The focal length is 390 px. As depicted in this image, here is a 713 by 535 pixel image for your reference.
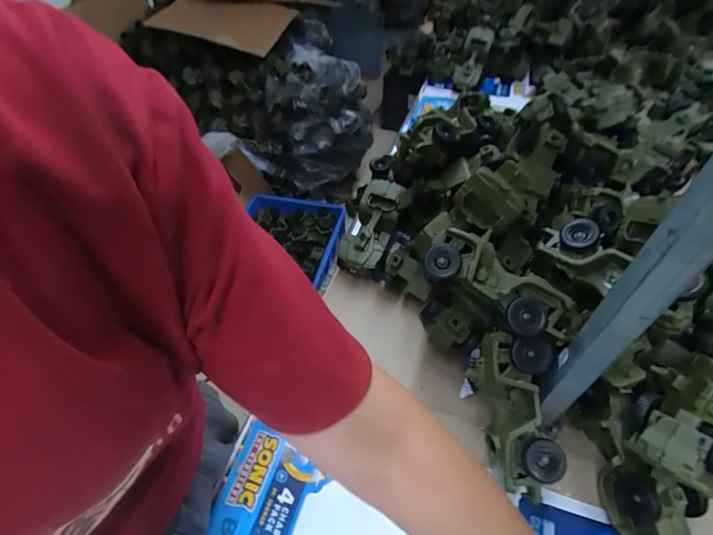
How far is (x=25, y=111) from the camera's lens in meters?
0.14

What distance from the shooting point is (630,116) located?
692 millimetres

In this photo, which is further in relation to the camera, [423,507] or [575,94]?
[575,94]

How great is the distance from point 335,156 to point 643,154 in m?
1.19

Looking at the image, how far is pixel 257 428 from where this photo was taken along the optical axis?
0.52 m

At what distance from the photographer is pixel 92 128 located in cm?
14.8

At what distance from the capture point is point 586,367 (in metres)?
0.40

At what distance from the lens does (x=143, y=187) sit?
6.29 inches

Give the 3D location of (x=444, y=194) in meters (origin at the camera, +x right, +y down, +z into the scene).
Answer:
(0.144, -0.119, 0.633)

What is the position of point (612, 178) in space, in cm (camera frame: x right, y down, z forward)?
(43.9, -15.3, 66.4)

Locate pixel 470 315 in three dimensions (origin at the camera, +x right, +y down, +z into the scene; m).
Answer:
(0.154, 0.064, 0.519)

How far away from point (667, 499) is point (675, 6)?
5.253 feet

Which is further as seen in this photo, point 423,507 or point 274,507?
point 274,507

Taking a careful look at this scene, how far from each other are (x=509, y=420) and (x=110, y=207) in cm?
47.2

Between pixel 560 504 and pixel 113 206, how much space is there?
553 mm

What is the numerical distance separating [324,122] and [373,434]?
156.4 centimetres

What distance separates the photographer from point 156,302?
0.18 metres

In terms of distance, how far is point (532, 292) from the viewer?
17.70 inches

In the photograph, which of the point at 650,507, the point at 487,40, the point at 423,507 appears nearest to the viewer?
the point at 423,507

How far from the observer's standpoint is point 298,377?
20.3cm

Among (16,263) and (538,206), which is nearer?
(16,263)

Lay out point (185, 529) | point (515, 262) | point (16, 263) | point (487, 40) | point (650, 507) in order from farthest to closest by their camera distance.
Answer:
point (487, 40) → point (515, 262) → point (650, 507) → point (185, 529) → point (16, 263)

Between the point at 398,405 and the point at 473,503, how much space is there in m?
0.08
